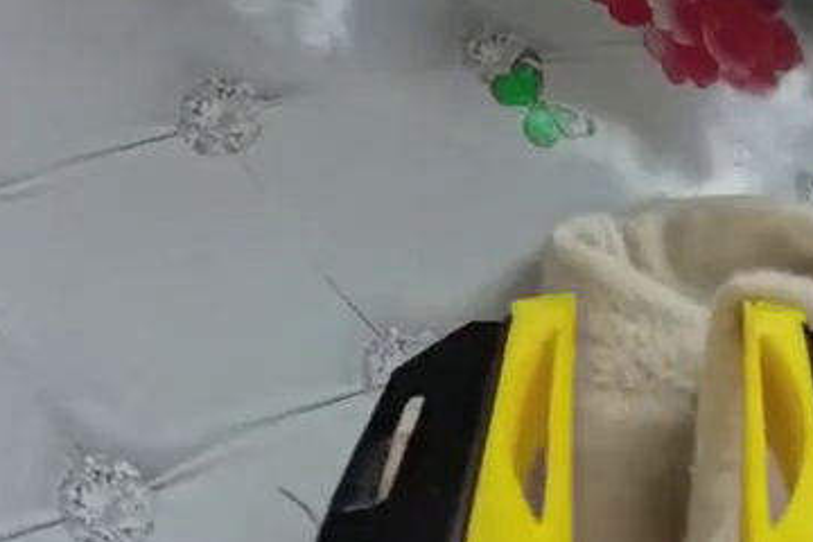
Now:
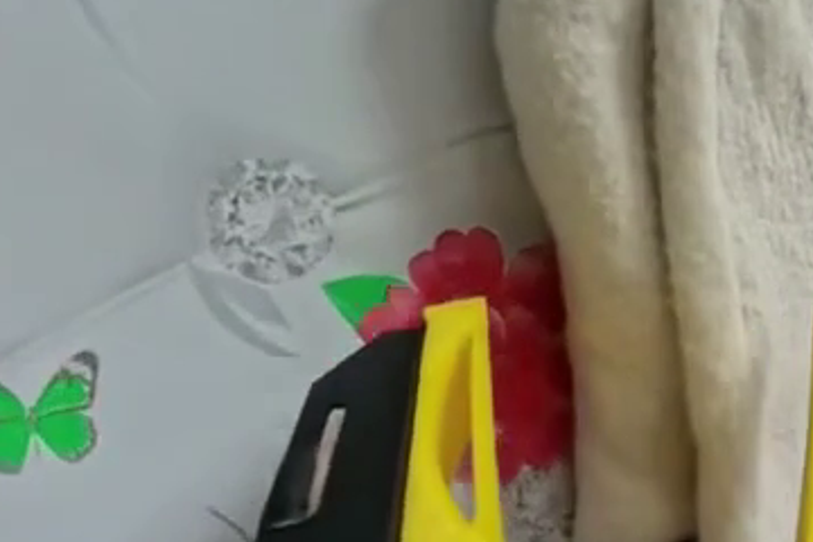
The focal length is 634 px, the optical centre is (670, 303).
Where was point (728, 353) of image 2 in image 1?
out of view
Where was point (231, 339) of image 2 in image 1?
out of view
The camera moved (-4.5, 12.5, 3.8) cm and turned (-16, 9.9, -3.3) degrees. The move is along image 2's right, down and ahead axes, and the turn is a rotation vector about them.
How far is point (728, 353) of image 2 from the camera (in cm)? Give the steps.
In image 1: out of view, so can't triangulate
Depth by eye ≈ 18.2 cm
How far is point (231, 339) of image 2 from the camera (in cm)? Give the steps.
In image 1: out of view, so can't triangulate
Depth by eye ≈ 14.9 cm
